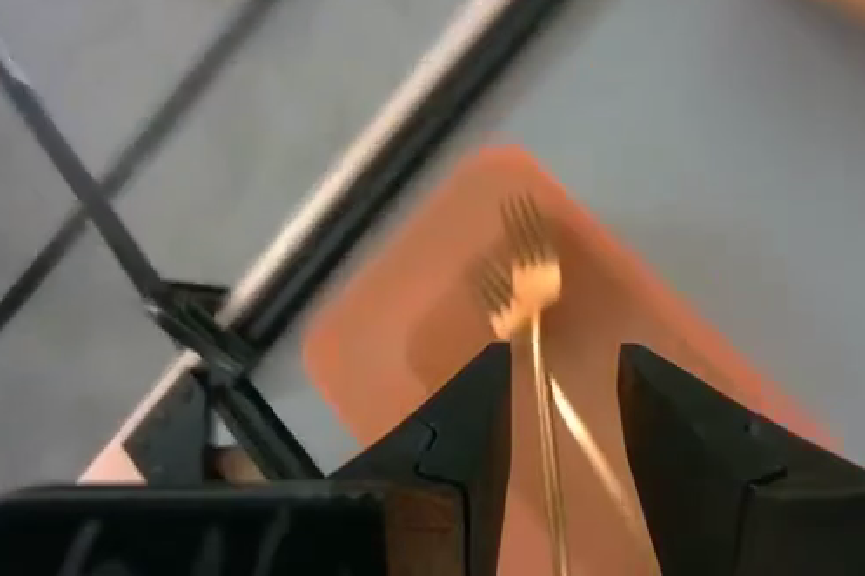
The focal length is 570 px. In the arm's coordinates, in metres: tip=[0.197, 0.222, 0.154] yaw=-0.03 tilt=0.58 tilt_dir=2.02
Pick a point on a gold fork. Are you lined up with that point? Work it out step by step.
Gold fork: at (528, 289)
Going straight down, the gripper lands at: (637, 362)
Gap right in the picture ≈ -0.046 m
Gap up in the picture ≈ 0.032 m
Picture right, in the arm's axes = (cos(yaw), sin(yaw)) = (cos(-0.03), sin(-0.03)) = (1.000, -0.030)
Picture up, in the arm's axes = (-sin(yaw), cos(yaw)) = (0.030, 1.000)
Move = gap right × picture right + gap up × picture up = -0.046 × (1.000, -0.030) + 0.032 × (0.030, 1.000) = (-0.045, 0.033) m
Goal = tip + move = (0.197, 0.222) + (-0.045, 0.033) = (0.152, 0.255) m
Distance to move = √((-0.045)² + 0.033²) = 0.056 m
Lined up (within 0.02 m)? 0.056 ≥ 0.02, so no
